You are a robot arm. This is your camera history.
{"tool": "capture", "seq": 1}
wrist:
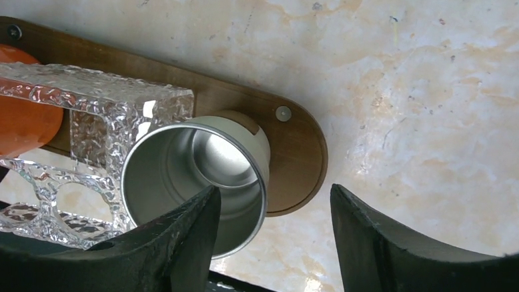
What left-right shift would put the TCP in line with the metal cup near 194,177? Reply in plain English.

Estimate: 6 cm to the left.

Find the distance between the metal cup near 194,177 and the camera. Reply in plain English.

About 19 cm from the camera.

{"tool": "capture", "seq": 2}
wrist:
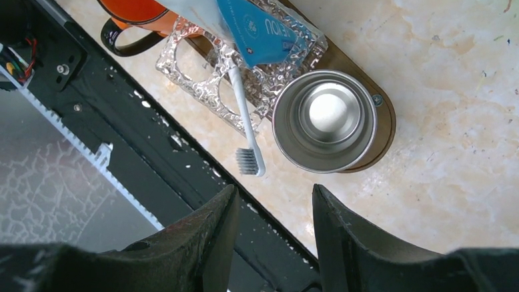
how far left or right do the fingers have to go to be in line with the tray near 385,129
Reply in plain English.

Around 11 cm to the right.

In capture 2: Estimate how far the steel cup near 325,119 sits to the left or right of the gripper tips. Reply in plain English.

About 5 cm to the right, I think.

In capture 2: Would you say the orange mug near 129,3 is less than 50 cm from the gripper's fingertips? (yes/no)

yes

